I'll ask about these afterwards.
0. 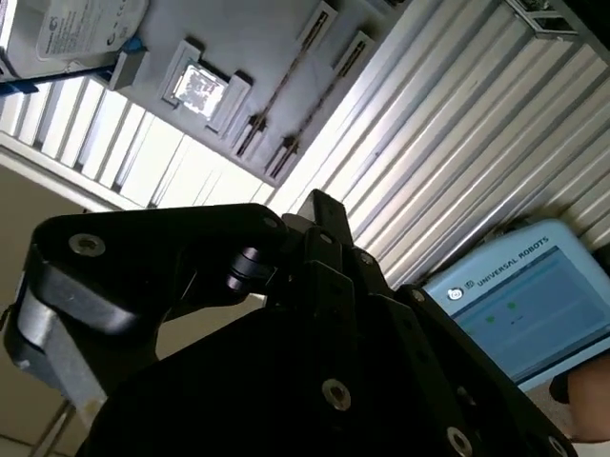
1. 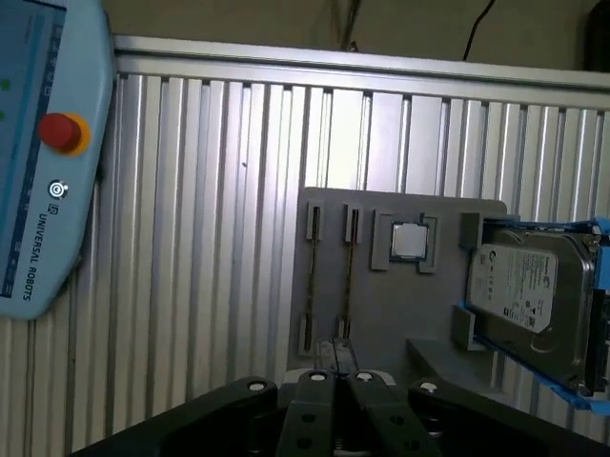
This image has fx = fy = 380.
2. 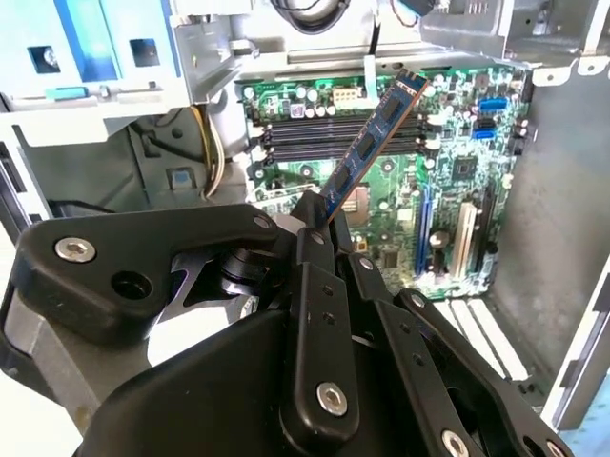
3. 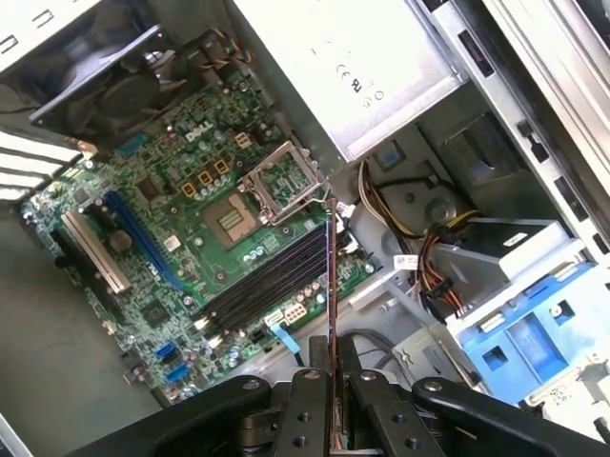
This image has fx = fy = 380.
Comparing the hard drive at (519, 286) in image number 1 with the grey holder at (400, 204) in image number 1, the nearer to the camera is the hard drive.
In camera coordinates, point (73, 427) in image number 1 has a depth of 375 mm.
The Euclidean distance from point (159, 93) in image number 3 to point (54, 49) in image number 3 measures 76 mm.
